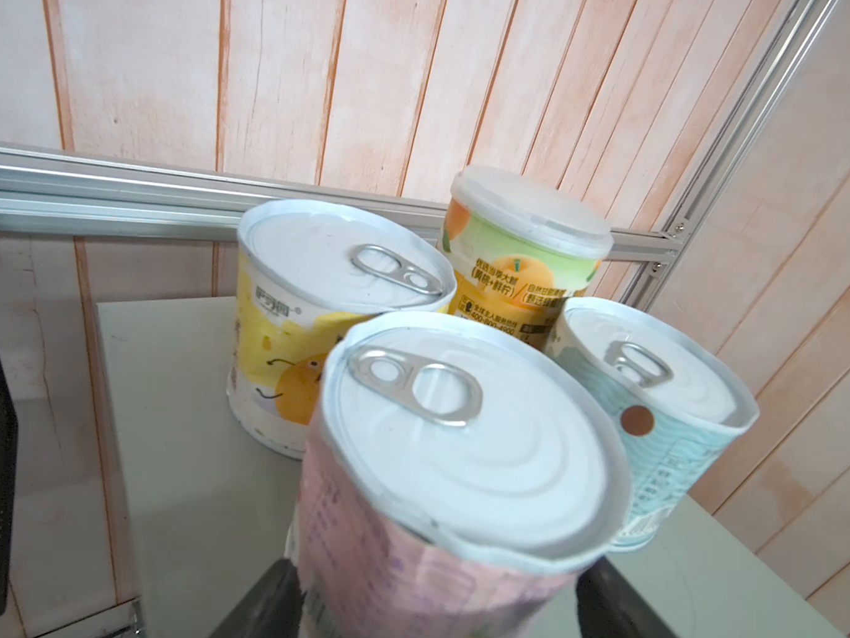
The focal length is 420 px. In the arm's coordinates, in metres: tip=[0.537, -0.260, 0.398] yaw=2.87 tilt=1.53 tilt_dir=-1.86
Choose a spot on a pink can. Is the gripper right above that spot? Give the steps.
Pink can: at (465, 457)
Spot straight below the gripper: (434, 580)
Error right in the image ≈ -0.001 m
Error up in the image ≈ 0.007 m
Image right, in the arm's axes = (cos(yaw), sin(yaw)) = (cos(2.87), sin(2.87)) = (-0.963, 0.268)
Image up, in the arm's axes = (-sin(yaw), cos(yaw)) = (-0.268, -0.963)
Move = error right · image right + error up · image up = -0.001 · (-0.963, 0.268) + 0.007 · (-0.268, -0.963) = (-0.001, -0.007) m
Target = tip + move = (0.537, -0.260) + (-0.001, -0.007) = (0.536, -0.267) m
Distance to move = √((-0.001)² + (-0.007)²) = 0.007 m
Lined up (within 0.02 m)? 0.007 < 0.02, so yes
